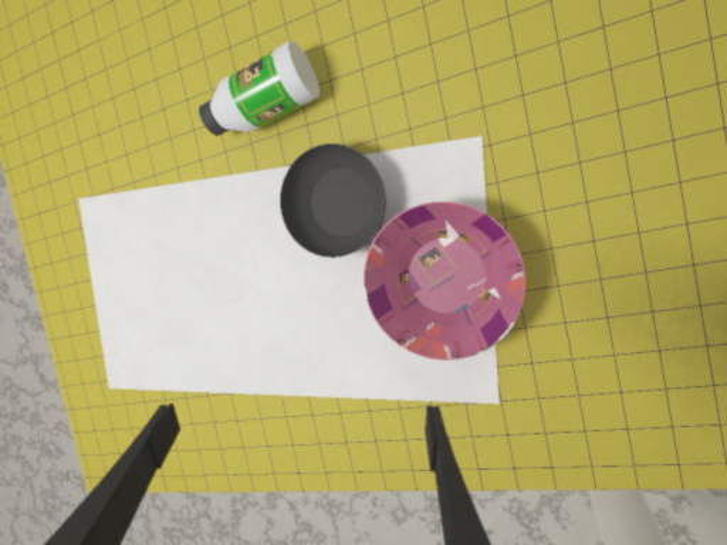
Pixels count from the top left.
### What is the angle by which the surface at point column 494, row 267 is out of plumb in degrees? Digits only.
38

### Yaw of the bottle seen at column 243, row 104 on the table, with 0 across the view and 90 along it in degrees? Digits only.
20

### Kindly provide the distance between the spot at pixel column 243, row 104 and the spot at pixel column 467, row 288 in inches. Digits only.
9.7

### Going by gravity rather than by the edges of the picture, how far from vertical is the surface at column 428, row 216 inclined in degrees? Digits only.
37

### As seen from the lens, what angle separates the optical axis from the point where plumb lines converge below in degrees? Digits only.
20

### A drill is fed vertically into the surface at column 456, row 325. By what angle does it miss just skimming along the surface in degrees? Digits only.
38

